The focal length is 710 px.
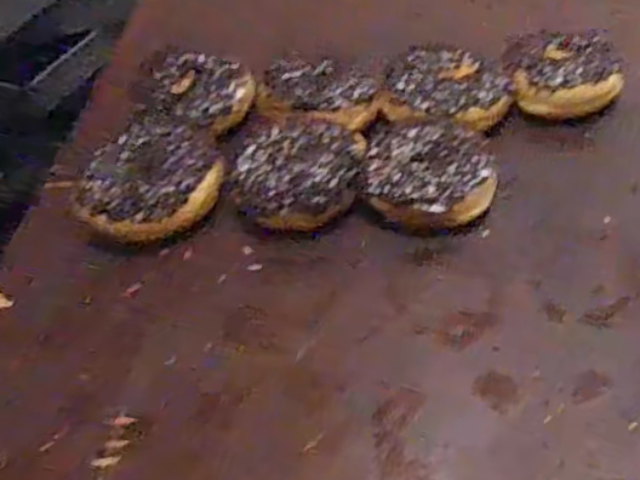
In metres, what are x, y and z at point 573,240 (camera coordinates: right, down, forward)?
(0.168, 0.001, 0.454)

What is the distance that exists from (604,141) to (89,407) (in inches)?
15.06

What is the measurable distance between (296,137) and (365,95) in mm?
68

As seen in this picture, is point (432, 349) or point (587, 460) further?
point (432, 349)

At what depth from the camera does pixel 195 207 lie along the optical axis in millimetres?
503

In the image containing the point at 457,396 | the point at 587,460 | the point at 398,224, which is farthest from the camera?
the point at 398,224

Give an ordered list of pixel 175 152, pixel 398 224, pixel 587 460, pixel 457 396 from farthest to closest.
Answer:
pixel 175 152
pixel 398 224
pixel 457 396
pixel 587 460

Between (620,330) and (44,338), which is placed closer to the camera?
(620,330)

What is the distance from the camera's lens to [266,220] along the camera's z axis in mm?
483

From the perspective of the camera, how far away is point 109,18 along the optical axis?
1.06 metres

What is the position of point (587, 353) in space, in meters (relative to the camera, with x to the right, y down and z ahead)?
(0.155, 0.066, 0.402)

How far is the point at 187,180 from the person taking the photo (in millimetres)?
507

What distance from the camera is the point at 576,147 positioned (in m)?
0.51

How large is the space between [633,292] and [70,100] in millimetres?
864

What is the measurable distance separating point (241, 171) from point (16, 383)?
0.576ft

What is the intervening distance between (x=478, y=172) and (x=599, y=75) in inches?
5.73

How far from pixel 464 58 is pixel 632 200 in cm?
17.7

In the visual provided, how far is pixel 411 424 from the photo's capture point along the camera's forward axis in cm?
39.8

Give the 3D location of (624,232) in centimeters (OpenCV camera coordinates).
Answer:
(20.5, -0.4, 45.3)

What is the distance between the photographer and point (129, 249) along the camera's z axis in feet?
1.63

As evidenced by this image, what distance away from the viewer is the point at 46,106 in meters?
1.04

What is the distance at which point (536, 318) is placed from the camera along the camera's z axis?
1.388ft

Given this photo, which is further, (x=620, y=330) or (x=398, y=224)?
(x=398, y=224)
